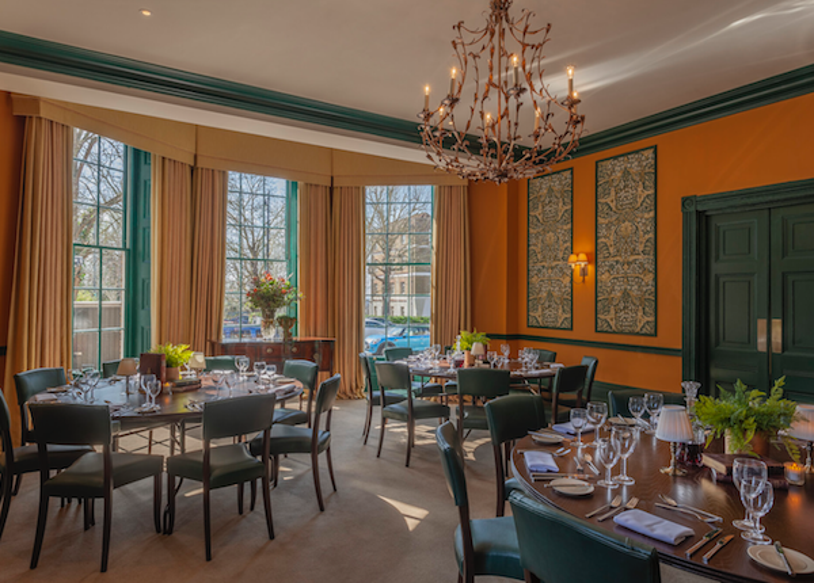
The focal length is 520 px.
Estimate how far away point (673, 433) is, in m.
2.21
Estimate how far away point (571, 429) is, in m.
2.97
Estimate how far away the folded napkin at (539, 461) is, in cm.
235.5
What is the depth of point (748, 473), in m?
1.70
